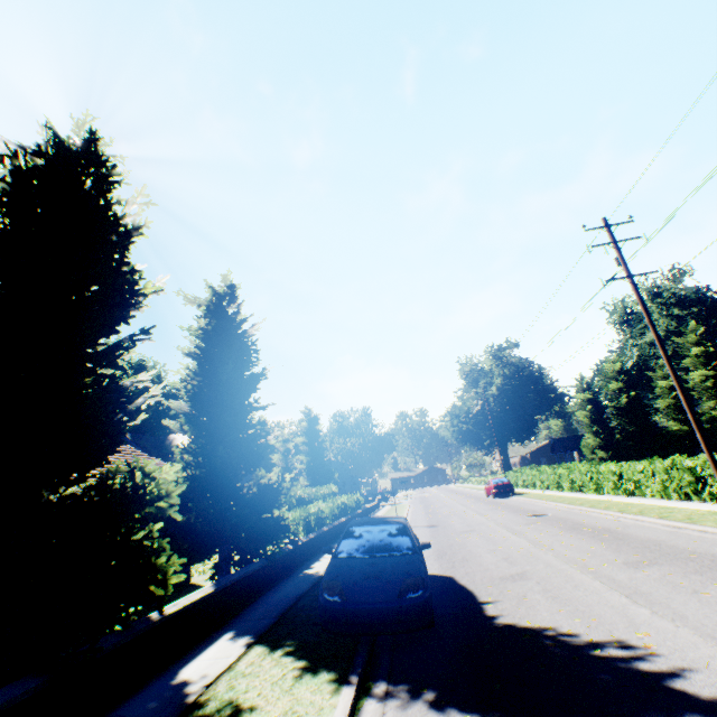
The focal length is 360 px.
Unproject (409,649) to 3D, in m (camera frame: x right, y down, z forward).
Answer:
(0.77, 4.42, 5.45)

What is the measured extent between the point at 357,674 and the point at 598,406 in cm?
4938

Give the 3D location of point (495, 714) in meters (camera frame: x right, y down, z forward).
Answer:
(1.43, 3.70, 3.72)

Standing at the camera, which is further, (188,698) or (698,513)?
(698,513)

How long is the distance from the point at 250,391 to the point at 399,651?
934 cm

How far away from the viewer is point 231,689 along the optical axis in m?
4.75

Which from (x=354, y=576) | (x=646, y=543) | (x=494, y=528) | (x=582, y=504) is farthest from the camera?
(x=582, y=504)

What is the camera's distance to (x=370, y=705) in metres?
4.20

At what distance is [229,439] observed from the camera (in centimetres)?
1112

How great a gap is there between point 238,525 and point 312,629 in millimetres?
6005

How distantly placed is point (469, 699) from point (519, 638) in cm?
172

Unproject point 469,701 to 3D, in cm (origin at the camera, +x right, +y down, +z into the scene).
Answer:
(124, 382, 399)

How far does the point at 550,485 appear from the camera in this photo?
29.6 meters

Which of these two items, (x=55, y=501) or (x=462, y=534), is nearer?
(x=55, y=501)

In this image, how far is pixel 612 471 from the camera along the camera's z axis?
66.3 ft

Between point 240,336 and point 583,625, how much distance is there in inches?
453

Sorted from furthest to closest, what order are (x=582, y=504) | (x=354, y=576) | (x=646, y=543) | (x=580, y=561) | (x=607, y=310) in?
(x=607, y=310)
(x=582, y=504)
(x=646, y=543)
(x=580, y=561)
(x=354, y=576)

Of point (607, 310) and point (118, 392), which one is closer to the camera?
point (118, 392)

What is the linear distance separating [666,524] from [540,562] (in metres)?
5.80

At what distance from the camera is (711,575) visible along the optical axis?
6676 mm

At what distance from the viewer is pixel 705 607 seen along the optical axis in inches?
213

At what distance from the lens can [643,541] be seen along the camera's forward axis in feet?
32.2

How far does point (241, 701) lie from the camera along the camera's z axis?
14.5ft
